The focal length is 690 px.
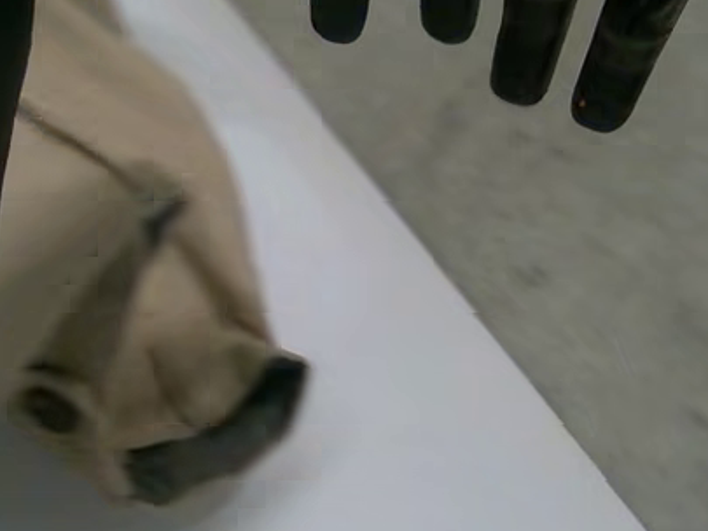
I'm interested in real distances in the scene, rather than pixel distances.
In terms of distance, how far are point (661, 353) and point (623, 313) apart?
1.99 inches

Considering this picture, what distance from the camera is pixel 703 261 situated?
648 millimetres

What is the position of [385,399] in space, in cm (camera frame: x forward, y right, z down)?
(54.0, 2.4, 10.5)

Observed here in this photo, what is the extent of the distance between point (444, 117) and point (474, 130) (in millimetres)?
36

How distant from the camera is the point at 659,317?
66.7cm

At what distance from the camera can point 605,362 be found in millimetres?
691

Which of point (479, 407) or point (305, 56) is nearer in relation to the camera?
point (479, 407)

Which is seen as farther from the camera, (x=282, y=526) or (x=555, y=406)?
(x=555, y=406)

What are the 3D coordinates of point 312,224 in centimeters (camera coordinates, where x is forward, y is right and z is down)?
(63.3, -3.9, -3.7)

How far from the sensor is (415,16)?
2.468 ft

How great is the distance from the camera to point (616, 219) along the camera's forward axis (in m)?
0.678

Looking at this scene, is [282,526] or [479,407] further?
[479,407]

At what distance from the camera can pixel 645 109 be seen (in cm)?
66.0

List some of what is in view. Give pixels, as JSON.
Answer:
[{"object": "shorts", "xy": [138, 372]}]

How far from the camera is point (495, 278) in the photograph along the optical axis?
733 mm

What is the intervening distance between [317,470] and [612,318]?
37.8 centimetres

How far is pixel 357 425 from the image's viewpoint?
0.497 metres

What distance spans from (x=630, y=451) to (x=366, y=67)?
1.610 feet
